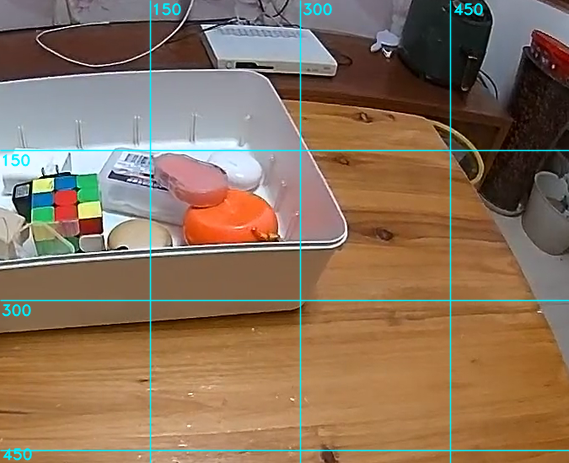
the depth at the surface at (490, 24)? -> 135.3 centimetres
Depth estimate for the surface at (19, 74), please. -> 111.8 centimetres
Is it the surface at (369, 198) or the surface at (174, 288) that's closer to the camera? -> The surface at (174, 288)
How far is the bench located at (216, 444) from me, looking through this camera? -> 31.5 centimetres
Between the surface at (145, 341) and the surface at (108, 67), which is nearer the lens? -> The surface at (145, 341)
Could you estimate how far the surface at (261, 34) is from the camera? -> 135.8 centimetres
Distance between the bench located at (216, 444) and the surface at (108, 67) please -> 109.4 centimetres
